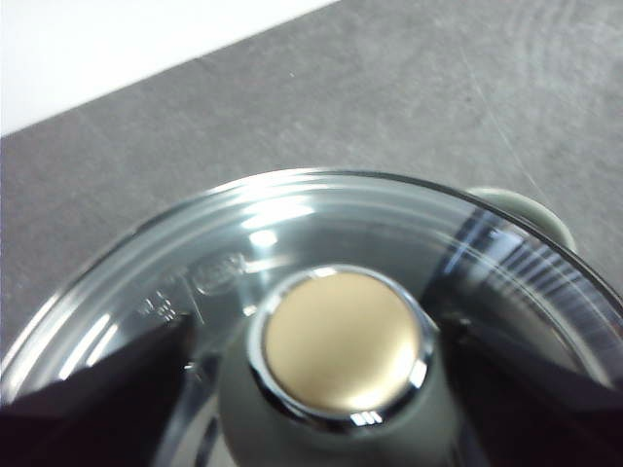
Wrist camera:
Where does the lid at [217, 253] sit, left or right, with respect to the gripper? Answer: Left.
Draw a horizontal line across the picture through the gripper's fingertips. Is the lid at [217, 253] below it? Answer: No.
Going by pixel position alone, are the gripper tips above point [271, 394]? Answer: Yes.
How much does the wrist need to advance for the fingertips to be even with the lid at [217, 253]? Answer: 8.4 cm.
